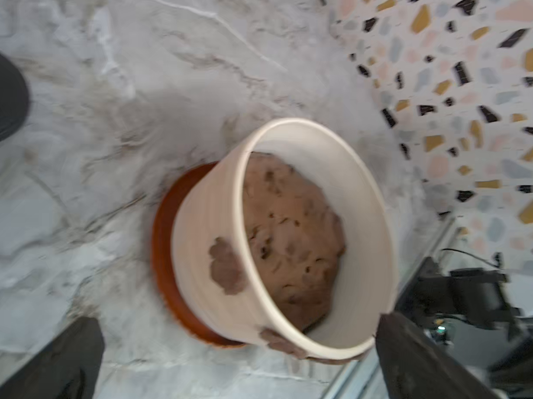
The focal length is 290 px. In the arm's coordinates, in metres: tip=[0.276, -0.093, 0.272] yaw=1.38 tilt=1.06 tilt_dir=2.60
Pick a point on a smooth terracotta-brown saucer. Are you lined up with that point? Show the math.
Smooth terracotta-brown saucer: pixel (169, 205)
Where the gripper would land if lowered vertically: (106, 330)
Error right in the image ≈ 0.043 m
Error up in the image ≈ 0.124 m
Image right, in the arm's axes = (cos(yaw), sin(yaw)) = (cos(1.38), sin(1.38)) = (0.190, 0.982)
Image up, in the arm's axes = (-sin(yaw), cos(yaw)) = (-0.982, 0.190)
Move = error right × image right + error up × image up = 0.043 × (0.190, 0.982) + 0.124 × (-0.982, 0.190) = (-0.114, 0.066) m
Target = tip + move = (0.276, -0.093) + (-0.114, 0.066) = (0.162, -0.027) m
Length of the move = √((-0.114)² + 0.066²) = 0.132 m
Lined up (within 0.02 m)? 0.132 ≥ 0.02, so no
